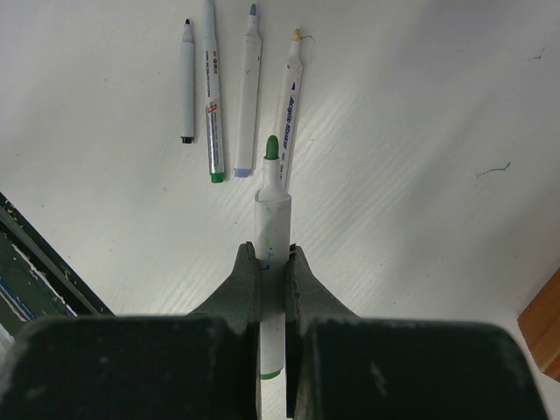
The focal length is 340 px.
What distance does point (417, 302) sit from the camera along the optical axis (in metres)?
0.217

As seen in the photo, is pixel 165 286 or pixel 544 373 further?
pixel 165 286

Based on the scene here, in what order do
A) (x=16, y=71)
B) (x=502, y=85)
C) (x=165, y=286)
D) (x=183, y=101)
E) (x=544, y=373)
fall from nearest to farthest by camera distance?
(x=544, y=373)
(x=502, y=85)
(x=183, y=101)
(x=165, y=286)
(x=16, y=71)

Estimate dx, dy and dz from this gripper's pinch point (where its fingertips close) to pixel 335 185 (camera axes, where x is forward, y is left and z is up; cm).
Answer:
(7.4, -3.8, 3.4)

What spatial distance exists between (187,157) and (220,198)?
4.2 cm

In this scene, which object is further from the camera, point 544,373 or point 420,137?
point 420,137

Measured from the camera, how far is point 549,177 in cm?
17.8

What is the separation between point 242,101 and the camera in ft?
0.753

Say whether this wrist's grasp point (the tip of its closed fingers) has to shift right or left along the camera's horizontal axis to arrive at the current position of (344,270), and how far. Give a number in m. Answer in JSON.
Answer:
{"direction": "right", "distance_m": 0.046}

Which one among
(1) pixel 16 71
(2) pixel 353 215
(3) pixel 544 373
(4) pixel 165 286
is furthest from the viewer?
(1) pixel 16 71

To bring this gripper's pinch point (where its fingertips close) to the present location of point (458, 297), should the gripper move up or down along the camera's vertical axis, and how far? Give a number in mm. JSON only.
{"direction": "down", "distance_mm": 36}

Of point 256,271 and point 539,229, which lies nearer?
point 256,271

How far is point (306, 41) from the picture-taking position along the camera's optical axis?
21.3cm

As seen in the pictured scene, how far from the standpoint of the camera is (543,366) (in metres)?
0.154

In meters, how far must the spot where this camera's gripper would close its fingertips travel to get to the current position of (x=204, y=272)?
0.150

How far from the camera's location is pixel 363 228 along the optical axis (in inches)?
8.75

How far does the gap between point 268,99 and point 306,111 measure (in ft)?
0.096

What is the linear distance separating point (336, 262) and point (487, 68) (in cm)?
14.3

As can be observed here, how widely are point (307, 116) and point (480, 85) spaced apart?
99 mm

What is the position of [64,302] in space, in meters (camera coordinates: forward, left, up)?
(0.366, 0.233, -0.099)

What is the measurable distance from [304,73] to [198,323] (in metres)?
0.210

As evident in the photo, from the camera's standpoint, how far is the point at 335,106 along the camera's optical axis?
21.4cm

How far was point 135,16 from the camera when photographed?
260mm

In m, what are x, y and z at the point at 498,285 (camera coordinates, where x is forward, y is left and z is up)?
(0.197, -0.127, -0.043)

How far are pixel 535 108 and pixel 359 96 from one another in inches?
3.61

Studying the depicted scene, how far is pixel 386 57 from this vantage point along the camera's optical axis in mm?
197

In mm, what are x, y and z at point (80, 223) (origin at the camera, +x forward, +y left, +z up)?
(333, 195, -12)
